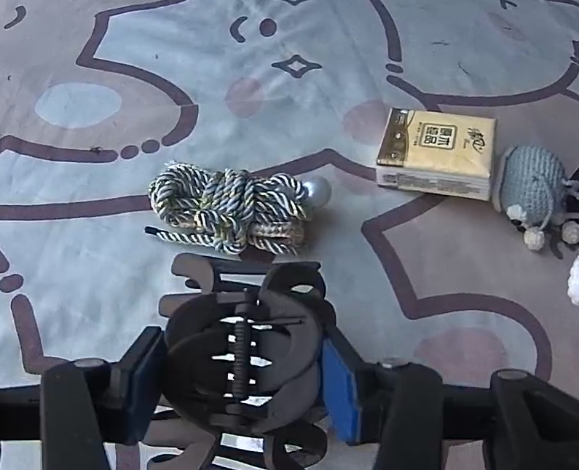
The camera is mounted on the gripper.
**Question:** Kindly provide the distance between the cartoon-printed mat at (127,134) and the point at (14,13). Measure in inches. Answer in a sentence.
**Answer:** Measured point to point, the cartoon-printed mat at (127,134) and the point at (14,13) are 7.8 in apart.

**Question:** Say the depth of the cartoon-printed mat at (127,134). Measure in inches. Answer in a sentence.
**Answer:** The depth of the cartoon-printed mat at (127,134) is 13.4 in.

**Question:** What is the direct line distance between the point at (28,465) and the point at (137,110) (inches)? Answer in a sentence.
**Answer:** The actual distance between the point at (28,465) and the point at (137,110) is close to 9.3 in.

